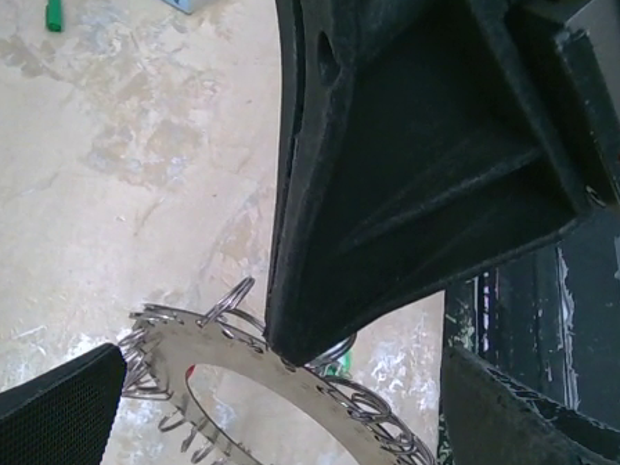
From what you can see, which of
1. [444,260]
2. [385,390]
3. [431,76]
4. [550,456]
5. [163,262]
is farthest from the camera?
[163,262]

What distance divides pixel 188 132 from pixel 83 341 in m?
0.195

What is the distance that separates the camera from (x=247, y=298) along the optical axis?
1.261ft

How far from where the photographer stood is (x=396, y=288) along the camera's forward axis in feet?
0.430

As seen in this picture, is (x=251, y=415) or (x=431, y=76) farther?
(x=251, y=415)

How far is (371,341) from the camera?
0.380 meters

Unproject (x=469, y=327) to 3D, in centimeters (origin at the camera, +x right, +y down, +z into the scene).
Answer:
(12.0, 7.1, 39.8)

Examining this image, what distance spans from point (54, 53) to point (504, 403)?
505 millimetres

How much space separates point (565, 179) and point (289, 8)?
0.063m

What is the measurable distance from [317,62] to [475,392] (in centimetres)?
7.6

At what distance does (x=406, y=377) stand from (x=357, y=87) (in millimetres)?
303

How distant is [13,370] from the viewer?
13.16 inches

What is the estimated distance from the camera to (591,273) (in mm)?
430

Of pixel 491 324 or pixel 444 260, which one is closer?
pixel 444 260

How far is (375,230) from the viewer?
117 millimetres

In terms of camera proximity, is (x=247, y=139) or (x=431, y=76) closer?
(x=431, y=76)

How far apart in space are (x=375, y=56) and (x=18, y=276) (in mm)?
355

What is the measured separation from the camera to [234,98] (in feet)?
1.596

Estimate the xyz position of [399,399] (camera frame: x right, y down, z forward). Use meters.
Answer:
(0.061, 0.113, 0.359)

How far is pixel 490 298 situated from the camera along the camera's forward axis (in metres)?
0.411

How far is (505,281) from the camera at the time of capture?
1.377 ft

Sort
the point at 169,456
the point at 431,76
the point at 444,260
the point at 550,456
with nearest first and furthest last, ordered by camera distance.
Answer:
the point at 550,456 < the point at 431,76 < the point at 444,260 < the point at 169,456

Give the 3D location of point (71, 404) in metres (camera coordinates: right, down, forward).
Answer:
(-0.050, 0.036, 0.111)
